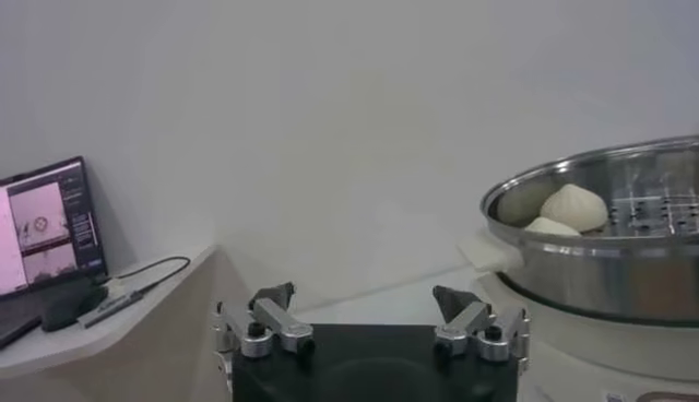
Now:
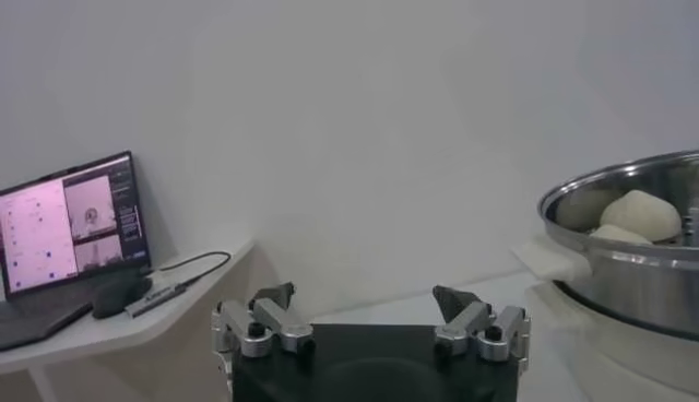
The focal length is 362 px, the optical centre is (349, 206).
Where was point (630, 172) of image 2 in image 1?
[563, 167]
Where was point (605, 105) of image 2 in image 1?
[547, 105]
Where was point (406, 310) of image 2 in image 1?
[369, 306]
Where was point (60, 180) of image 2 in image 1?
[5, 189]
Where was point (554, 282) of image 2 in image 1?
[497, 274]
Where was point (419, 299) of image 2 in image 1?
[381, 295]
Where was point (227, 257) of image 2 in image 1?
[187, 261]
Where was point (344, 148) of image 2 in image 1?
[303, 149]
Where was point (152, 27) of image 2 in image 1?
[100, 28]
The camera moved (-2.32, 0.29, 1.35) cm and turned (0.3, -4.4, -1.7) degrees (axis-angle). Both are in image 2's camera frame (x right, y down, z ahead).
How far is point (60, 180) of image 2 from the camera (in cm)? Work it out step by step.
Same point in image 1: (5, 189)
Lens distortion: small
Corrected for the turn = (5, 189) rotated by (-0.3, 4.4, 1.7) degrees = (55, 183)
Shift in x = 55 - 60 = -5 px, too small to triangulate
Estimated depth ≈ 79.9 cm
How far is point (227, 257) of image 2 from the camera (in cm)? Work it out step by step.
Same point in image 1: (187, 261)
Lens distortion: small
Corrected for the turn = (187, 261) rotated by (-0.3, 4.4, 1.7) degrees = (218, 257)
Shift in x = 218 - 227 = -9 px, too small to triangulate
Estimated depth ≈ 63.7 cm
